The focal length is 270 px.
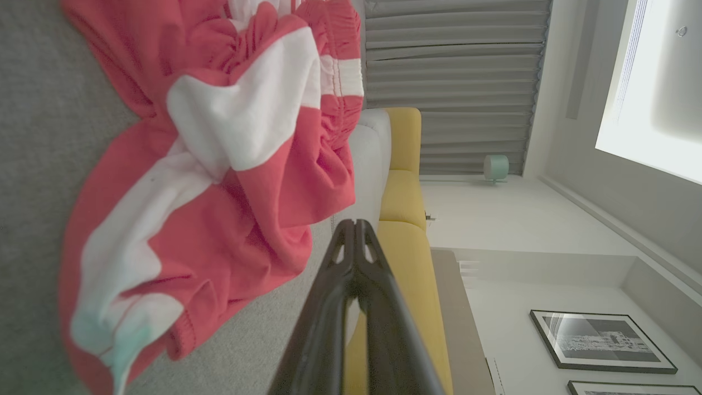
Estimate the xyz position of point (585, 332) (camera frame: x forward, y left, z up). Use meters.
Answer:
(1.489, -1.377, -0.792)

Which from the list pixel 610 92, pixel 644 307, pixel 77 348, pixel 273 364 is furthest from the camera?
pixel 610 92

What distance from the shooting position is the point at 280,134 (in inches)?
4.42

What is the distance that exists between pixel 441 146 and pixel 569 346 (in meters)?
2.753

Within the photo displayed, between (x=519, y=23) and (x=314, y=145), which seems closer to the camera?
(x=314, y=145)

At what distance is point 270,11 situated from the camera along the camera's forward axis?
0.150 metres

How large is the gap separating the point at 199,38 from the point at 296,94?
0.172ft

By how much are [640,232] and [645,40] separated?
1.571 metres

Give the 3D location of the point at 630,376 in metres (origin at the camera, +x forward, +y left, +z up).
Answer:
(1.219, -1.401, -0.894)

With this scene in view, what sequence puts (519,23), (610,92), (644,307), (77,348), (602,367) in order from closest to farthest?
(77,348) < (602,367) < (644,307) < (610,92) < (519,23)

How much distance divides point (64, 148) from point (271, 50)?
0.083 meters

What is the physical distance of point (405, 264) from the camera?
4.415 feet

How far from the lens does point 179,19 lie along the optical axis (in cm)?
10.2

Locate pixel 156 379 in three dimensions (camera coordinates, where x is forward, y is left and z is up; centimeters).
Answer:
(12.5, 9.5, -8.8)

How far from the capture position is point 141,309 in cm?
8.9

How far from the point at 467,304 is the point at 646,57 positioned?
2.550 m

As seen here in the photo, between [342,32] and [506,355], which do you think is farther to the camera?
[506,355]

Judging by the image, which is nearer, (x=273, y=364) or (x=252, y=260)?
(x=252, y=260)

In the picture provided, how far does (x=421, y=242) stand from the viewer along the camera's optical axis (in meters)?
1.567

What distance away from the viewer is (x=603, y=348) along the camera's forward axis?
4.544 ft

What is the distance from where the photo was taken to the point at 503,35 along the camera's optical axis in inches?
123.45

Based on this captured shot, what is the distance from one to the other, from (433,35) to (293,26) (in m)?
3.781

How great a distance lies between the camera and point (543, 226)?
2283mm
